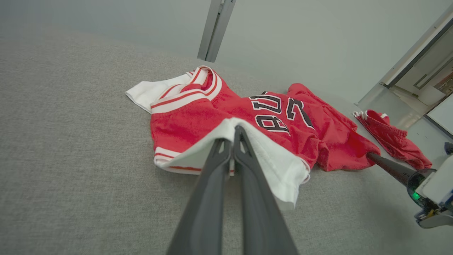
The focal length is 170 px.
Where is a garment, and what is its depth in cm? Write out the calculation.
Location: (400, 147)
Edge pixels: (383, 147), (402, 130)
Span in the image = sqrt((402 - 383)**2 + (147 - 130)**2) = 25 px
Physical span ~ 5.4 cm
Distance = focal length * physical span / span in the image = 170 * 5.4 / 25 = 36.7 cm
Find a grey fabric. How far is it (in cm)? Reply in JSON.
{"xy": [92, 203], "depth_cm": 13.3}
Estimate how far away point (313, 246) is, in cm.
17.5
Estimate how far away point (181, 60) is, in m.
0.350
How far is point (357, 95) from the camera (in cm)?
101.4
